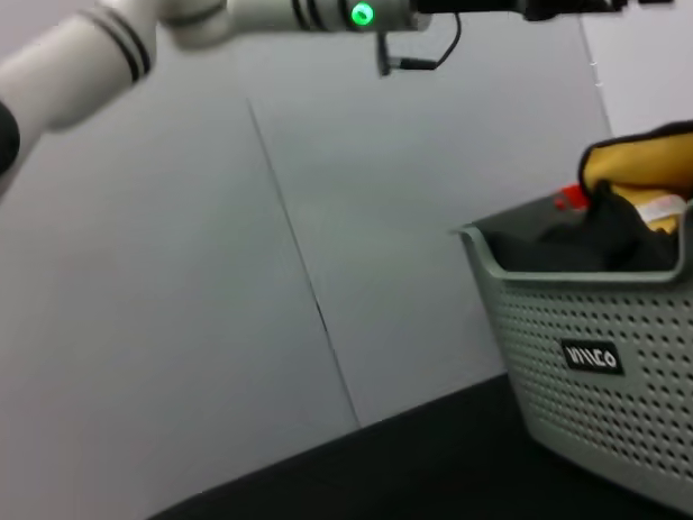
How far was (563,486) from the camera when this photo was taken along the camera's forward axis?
50.4 cm

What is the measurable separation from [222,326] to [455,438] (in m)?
0.272

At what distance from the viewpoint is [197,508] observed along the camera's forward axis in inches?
27.60

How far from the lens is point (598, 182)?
54.4 cm

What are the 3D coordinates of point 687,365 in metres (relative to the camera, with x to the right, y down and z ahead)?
(0.181, 0.056, 0.363)

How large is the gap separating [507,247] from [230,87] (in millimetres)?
365

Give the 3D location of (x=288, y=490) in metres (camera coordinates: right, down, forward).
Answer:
(-0.057, 0.224, 0.666)

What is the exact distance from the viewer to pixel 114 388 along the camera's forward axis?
714 mm

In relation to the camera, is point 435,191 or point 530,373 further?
point 435,191

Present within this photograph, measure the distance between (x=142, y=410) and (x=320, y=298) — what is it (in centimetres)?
22.2

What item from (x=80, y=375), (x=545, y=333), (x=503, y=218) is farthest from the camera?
(x=80, y=375)

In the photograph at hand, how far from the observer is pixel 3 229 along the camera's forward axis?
0.687 m

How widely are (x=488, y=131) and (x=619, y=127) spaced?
153 mm

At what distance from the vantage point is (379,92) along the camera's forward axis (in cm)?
76.5

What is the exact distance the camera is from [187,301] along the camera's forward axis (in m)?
0.728

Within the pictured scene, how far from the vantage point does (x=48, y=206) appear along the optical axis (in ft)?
2.283

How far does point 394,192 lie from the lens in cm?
77.2

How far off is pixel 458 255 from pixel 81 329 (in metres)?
0.417

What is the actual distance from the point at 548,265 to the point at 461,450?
21.7 centimetres

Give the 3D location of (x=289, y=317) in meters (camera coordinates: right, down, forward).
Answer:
(-0.063, 0.063, 0.750)

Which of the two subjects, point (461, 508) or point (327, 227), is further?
point (327, 227)

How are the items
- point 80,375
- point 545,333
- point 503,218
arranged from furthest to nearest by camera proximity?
1. point 80,375
2. point 503,218
3. point 545,333

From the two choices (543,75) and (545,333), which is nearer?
(545,333)
